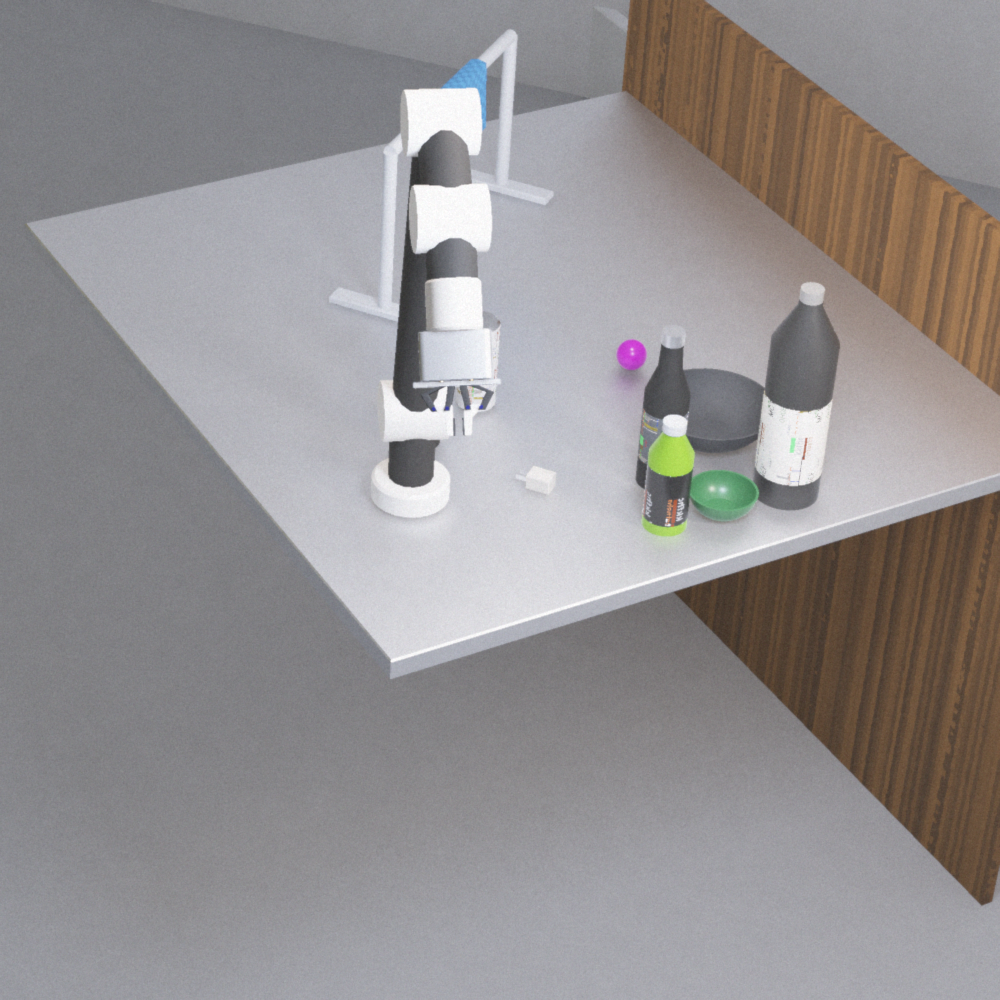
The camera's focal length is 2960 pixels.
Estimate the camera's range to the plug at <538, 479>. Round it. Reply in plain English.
384 centimeters, roughly.

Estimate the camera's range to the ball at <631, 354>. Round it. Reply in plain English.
407 centimeters, roughly.

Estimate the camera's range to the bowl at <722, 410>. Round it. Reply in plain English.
402 centimeters, roughly.

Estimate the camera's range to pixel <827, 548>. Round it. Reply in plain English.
460 centimeters, roughly.

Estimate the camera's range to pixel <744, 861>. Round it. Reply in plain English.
452 centimeters, roughly.

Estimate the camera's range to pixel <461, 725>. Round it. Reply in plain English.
474 centimeters, roughly.

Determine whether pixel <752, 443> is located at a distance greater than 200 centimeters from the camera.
Yes

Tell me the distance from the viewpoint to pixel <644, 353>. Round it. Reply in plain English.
Somewhere near 408 centimeters.

